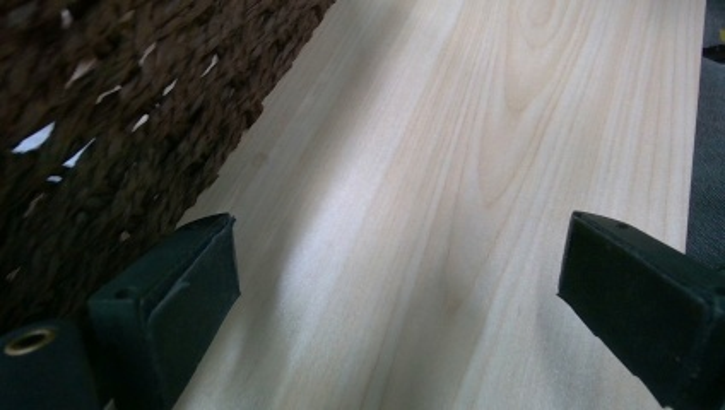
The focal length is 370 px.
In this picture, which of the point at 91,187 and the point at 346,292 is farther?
the point at 346,292

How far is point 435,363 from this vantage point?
0.365 feet

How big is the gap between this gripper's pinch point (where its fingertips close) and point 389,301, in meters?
0.023

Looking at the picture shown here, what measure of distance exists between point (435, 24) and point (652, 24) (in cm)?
10.5

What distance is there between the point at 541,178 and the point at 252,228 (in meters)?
0.105

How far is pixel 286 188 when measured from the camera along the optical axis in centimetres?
12.8

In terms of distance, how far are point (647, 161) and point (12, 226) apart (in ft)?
0.627

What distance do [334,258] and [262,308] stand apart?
2.7 cm

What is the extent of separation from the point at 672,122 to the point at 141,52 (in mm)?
189

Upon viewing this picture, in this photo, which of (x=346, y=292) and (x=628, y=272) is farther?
(x=346, y=292)

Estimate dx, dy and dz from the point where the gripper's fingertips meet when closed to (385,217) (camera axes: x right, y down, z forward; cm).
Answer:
(-0.2, -0.3, 1.4)

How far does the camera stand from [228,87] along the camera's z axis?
113 millimetres

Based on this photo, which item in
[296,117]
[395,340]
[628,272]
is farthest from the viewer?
[296,117]

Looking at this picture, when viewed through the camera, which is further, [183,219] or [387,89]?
[387,89]

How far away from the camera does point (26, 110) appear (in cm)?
6.1

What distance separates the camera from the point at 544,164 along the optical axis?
14.0cm

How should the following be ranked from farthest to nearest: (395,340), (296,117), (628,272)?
(296,117) → (395,340) → (628,272)

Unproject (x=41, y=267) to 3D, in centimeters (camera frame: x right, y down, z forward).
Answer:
(-6.3, 1.2, 7.3)

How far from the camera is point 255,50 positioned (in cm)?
11.7

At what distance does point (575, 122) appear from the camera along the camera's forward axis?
0.487 feet

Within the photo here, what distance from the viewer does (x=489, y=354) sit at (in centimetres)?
11.3

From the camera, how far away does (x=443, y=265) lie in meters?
0.122

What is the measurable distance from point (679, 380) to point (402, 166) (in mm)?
93

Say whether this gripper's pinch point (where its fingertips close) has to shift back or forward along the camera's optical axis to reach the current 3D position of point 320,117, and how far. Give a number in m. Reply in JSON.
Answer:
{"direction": "forward", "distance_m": 0.026}

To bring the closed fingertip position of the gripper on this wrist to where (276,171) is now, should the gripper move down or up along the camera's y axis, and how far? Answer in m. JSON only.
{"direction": "up", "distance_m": 0.019}

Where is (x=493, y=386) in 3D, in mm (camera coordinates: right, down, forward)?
(39, 54, 110)

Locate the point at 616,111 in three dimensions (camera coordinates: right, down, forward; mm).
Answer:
(104, -39, 152)
